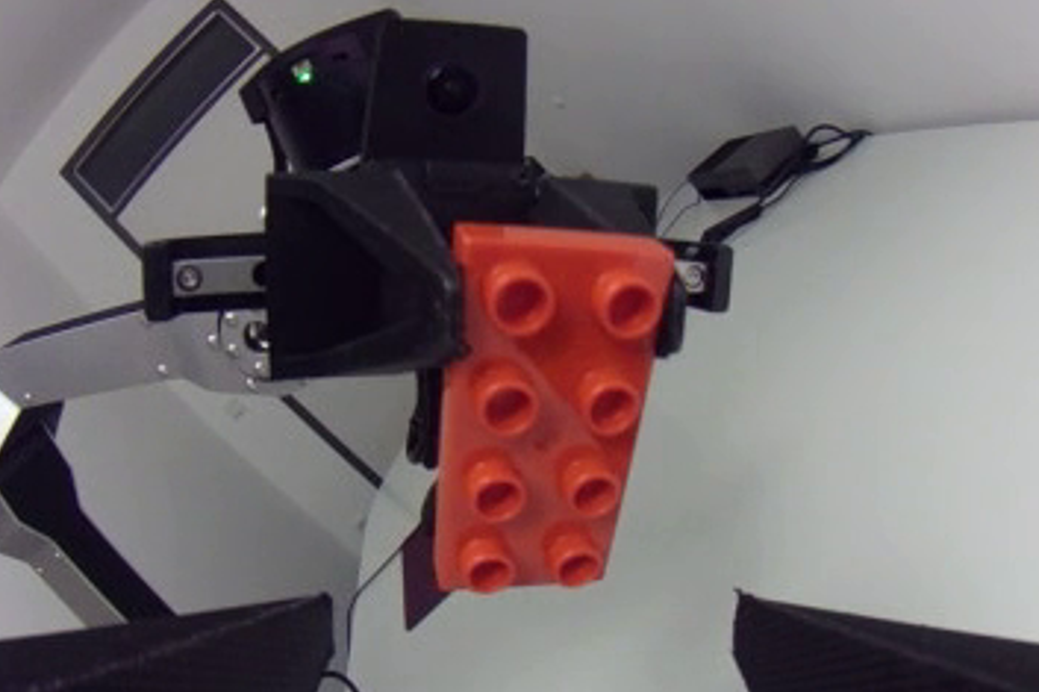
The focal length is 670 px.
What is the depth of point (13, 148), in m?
2.031
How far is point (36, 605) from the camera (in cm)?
120.1
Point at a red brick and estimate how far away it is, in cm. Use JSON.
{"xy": [554, 416], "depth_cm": 10.5}
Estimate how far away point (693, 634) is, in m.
0.411
